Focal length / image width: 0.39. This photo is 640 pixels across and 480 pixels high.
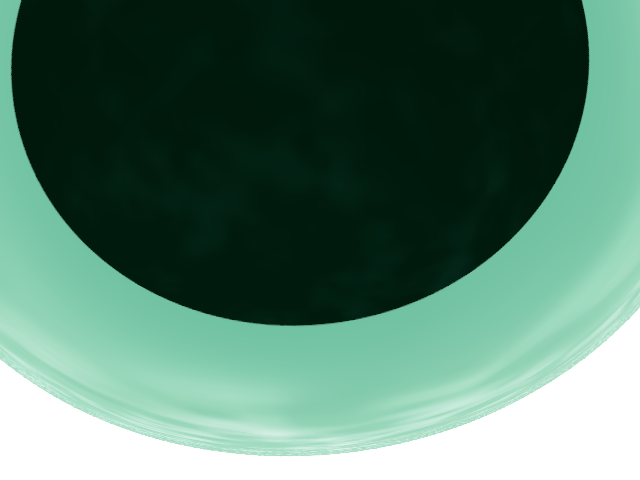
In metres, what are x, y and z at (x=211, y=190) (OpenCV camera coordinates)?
(-0.080, -0.037, 0.172)

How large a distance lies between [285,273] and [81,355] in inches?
8.24

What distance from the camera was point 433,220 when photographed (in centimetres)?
20.6

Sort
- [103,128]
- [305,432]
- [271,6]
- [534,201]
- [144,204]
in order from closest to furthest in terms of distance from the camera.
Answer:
[305,432]
[271,6]
[103,128]
[144,204]
[534,201]

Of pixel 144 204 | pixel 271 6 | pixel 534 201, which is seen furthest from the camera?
pixel 534 201

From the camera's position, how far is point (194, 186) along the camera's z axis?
168mm

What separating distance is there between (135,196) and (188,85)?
0.337 ft

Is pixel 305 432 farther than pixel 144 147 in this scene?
No

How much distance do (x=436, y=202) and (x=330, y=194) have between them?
3.56 inches

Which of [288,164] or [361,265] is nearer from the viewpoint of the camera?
[288,164]

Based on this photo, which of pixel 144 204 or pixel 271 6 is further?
pixel 144 204

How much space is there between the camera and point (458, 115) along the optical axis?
145mm

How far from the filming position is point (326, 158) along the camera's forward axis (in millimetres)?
164

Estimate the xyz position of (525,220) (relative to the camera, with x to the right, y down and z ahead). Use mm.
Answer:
(230, -22, 215)

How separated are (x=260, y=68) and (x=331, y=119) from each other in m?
0.055

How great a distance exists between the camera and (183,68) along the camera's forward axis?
113mm

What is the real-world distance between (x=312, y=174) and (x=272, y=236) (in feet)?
0.210

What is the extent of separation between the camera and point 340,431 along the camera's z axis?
0.078 meters

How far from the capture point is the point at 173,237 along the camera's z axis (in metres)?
0.197

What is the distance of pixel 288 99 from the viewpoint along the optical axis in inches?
5.36

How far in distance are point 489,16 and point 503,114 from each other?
78 mm

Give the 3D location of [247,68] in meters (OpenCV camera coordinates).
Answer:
(-0.043, -0.101, 0.120)

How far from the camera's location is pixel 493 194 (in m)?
0.191
